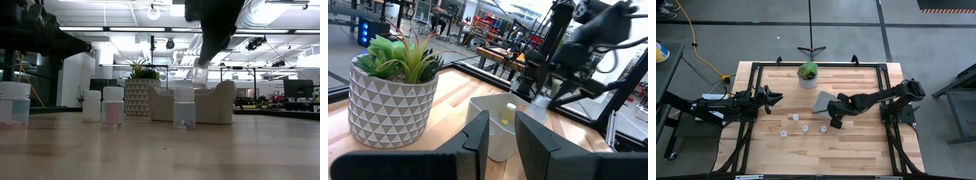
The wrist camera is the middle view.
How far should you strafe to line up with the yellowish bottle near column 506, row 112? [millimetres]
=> right: 36
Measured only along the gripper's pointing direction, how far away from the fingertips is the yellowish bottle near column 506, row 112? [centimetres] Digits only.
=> 31.2
